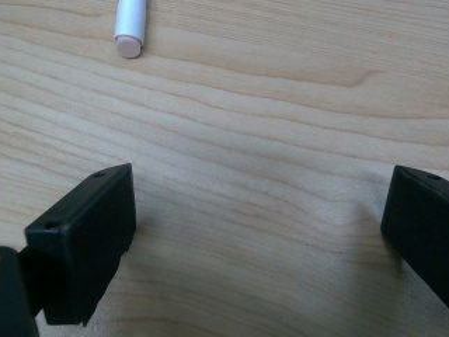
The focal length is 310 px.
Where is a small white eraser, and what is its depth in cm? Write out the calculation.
Location: (131, 21)
Edges: (115, 28), (145, 28)
Size in the image = 145 − 115 = 30 px
True size ≈ 1.2 cm
Depth = focal length × true size ÷ size in the image = 310 × 1.2 ÷ 30 = 12.4 cm
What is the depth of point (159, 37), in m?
0.14
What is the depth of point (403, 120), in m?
0.12
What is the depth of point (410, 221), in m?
0.08
